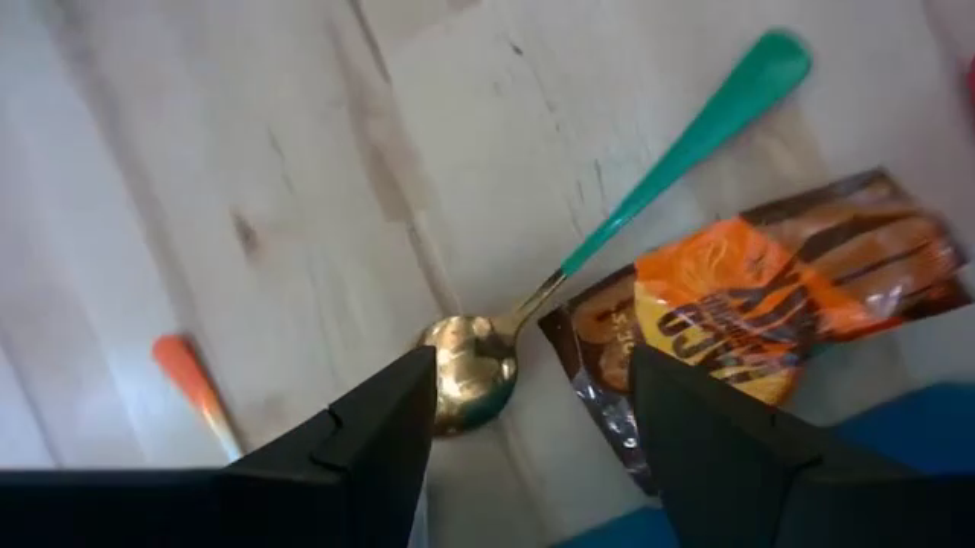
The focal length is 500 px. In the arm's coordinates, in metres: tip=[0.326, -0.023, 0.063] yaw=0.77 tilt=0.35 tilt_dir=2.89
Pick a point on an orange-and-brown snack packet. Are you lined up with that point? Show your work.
Orange-and-brown snack packet: at (762, 329)
Going straight down, the gripper lands at: (558, 320)
Gap right in the image ≈ 0.064 m
Gap up in the image ≈ 0.001 m
Image right, in the arm's axes = (cos(yaw), sin(yaw)) = (cos(0.77), sin(0.77)) = (0.718, 0.696)
Image up, in the arm's axes = (-sin(yaw), cos(yaw)) = (-0.696, 0.718)
Move = gap right × image right + gap up × image up = 0.064 × (0.718, 0.696) + 0.001 × (-0.696, 0.718) = (0.045, 0.045) m
Goal = tip + move = (0.326, -0.023) + (0.045, 0.045) = (0.371, 0.022) m
Distance to move = √(0.045² + 0.045²) = 0.064 m
Lined up (within 0.02 m)? 0.064 ≥ 0.02, so no
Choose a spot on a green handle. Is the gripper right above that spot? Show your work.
Green handle: at (669, 152)
Going straight down, the gripper lands at: (558, 320)
Gap right in the image ≈ 0.037 m
Gap up in the image ≈ 0.059 m
Image right, in the arm's axes = (cos(yaw), sin(yaw)) = (cos(0.77), sin(0.77)) = (0.718, 0.696)
Image up, in the arm's axes = (-sin(yaw), cos(yaw)) = (-0.696, 0.718)
Move = gap right × image right + gap up × image up = 0.037 × (0.718, 0.696) + 0.059 × (-0.696, 0.718) = (-0.014, 0.068) m
Goal = tip + move = (0.326, -0.023) + (-0.014, 0.068) = (0.312, 0.045) m
Distance to move = √((-0.014)² + 0.068²) = 0.069 m
Lined up (within 0.02 m)? 0.069 ≥ 0.02, so no
